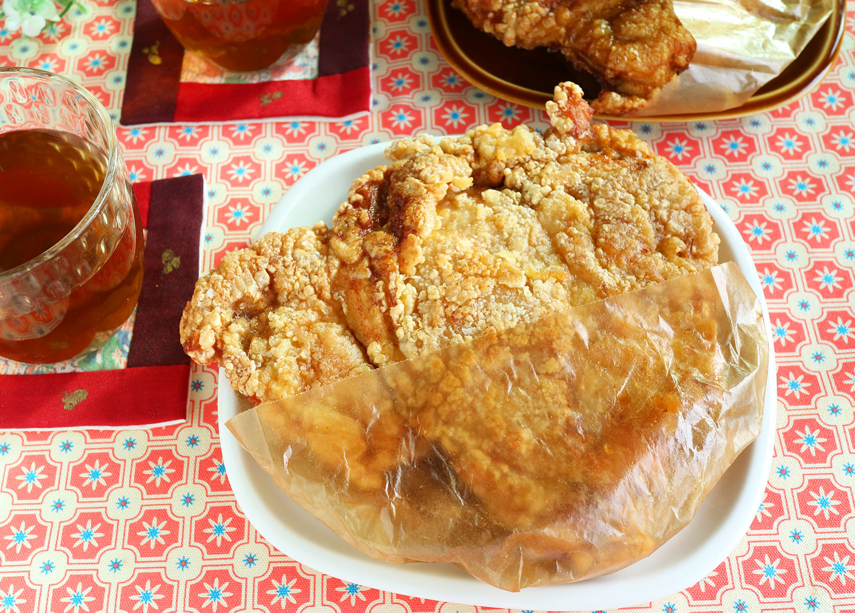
- Which is nearer to the camera, would you say: point (x=68, y=493) or point (x=484, y=431)? Tell me briefly.
- Point (x=484, y=431) is nearer the lens.
- Estimate the true distance between point (x=484, y=431) and the greasy paper wrapping at (x=534, y=434). [meters] Tell me briefly.
- approx 0.018 m
- how far away is point (x=68, y=493) from point (x=583, y=197)
[meters] Tell me briefly.
- 0.245 m
- Can you tell how far the greasy paper wrapping at (x=534, y=434) is from the camera in meters? Tell me briefly.
- Roughly 0.339 m.
